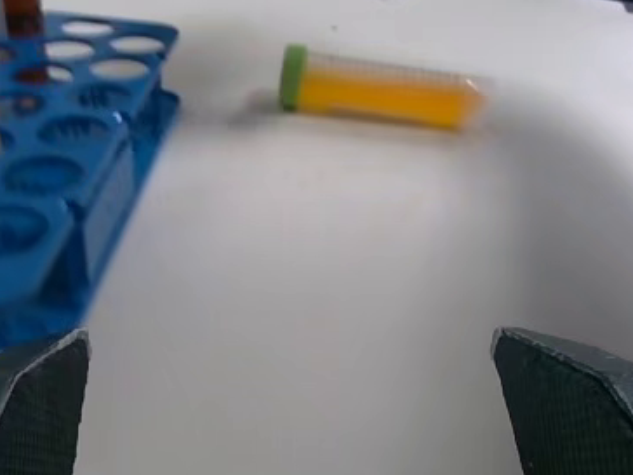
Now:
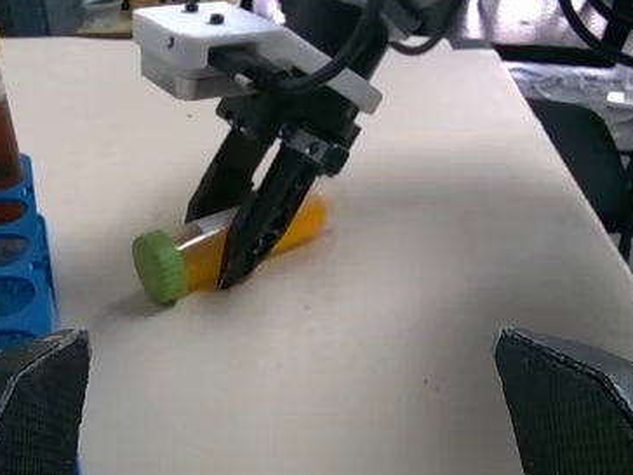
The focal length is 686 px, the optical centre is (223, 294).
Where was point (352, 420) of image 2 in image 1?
[441, 303]
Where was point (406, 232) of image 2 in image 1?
[536, 160]
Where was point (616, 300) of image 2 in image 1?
out of view
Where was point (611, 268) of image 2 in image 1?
out of view
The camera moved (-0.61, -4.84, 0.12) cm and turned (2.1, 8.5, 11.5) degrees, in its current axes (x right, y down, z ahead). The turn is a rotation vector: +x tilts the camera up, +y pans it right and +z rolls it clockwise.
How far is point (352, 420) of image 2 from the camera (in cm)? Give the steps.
Same point in image 1: (441, 303)
Lens distortion: small
With the camera's turn undone = (441, 303) rotated by (-2.1, -8.5, -11.5) degrees = (334, 295)
Parallax in y = 295 - 420 = -125 px
Pixels from centre = 295 - 294 = 1 px
Depth = (focal length × move down - pixels from centre × move ahead) / parallax = (686 × (-4.84) - 1 × 0.12) / (-125) = (-3320.24 - 0.12) / (-125) = -3320.36 / (-125) = 26.6 cm
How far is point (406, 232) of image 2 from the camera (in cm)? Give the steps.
Same point in image 1: (536, 160)
Lens distortion: small
With the camera's turn undone = (536, 160) rotated by (-2.1, -8.5, -11.5) degrees = (391, 146)
Parallax in y = 146 - 232 = -86 px
Pixels from centre = 146 - 294 = -148 px
Depth = (focal length × move down - pixels from centre × move ahead) / parallax = (686 × (-4.84) - (-148) × 0.12) / (-86) = (-3320.24 - (-17.76)) / (-86) = -3302.48 / (-86) = 38.4 cm
